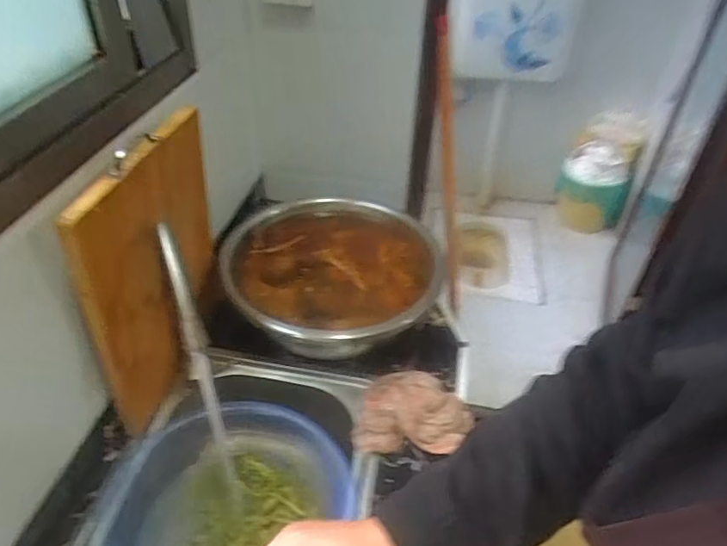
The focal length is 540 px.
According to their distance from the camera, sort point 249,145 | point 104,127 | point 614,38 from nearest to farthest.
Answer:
point 104,127
point 249,145
point 614,38

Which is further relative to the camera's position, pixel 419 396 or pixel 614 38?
pixel 614 38

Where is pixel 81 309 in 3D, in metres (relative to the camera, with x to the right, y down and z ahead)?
(-0.304, 0.039, 0.568)

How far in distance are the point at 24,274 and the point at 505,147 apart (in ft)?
4.795

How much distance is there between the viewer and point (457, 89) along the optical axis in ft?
5.971

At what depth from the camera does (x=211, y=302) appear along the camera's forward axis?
939 mm

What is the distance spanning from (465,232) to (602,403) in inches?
72.97

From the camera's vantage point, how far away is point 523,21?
1.453m

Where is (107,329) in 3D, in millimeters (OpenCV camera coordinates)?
(-300, 66, 618)

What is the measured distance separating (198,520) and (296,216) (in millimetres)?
523

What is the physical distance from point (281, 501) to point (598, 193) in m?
1.646

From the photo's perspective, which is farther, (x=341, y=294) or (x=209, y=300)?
(x=209, y=300)

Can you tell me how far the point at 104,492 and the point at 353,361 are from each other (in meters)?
0.388

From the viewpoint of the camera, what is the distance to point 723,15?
108.7 cm

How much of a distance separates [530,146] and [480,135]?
0.205 meters

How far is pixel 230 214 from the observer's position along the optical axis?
1.226 metres

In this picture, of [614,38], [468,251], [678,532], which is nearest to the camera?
[678,532]

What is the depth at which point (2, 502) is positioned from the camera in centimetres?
50.2

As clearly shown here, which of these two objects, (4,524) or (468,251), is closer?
(4,524)

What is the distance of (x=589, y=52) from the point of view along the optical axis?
1.565 metres

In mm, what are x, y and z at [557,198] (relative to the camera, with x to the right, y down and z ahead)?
(709, -273, 2039)

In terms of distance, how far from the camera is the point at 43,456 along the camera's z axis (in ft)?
1.846

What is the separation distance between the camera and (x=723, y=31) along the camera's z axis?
3.603 feet
